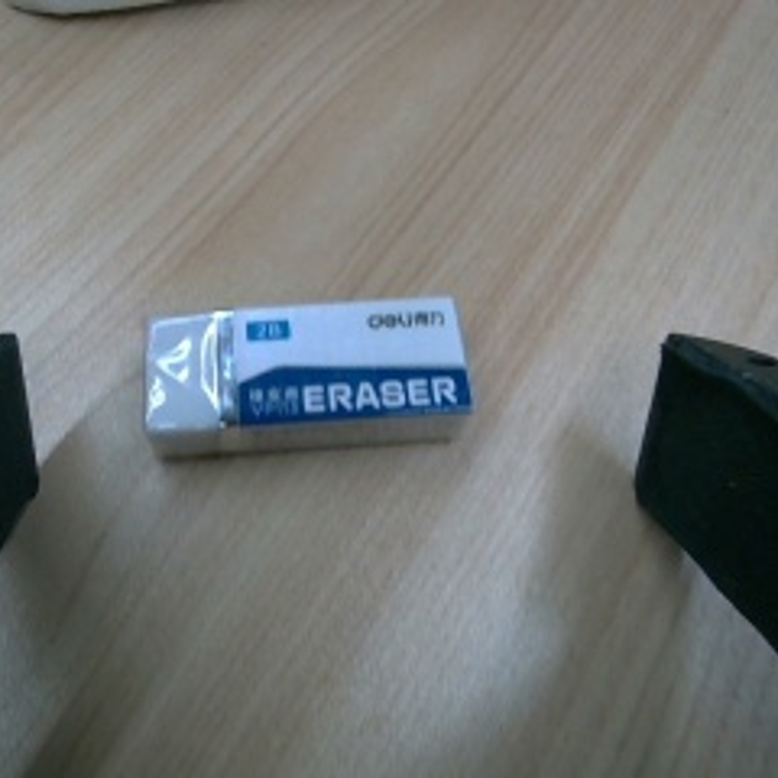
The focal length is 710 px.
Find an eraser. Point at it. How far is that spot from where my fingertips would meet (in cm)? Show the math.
Where the fingertips would meet: pixel (351, 401), depth ≈ 11.2 cm
Eraser: pixel (338, 374), depth ≈ 9.3 cm
Forward = object depth - fingertip depth = 9.3 - 11.2 = -1.9 cm
Right of the fingertips ≈ -0.3 cm
Down from the fingertips ≈ -0.4 cm
Straight-line distance = sqrt(forward^2 + right^2 + down^2) = sqrt((-1.9)^2 + (-0.3)^2 + (-0.4)^2) = 2.0 cm
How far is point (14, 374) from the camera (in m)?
0.084
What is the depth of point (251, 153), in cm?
12.2
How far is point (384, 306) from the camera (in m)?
0.097
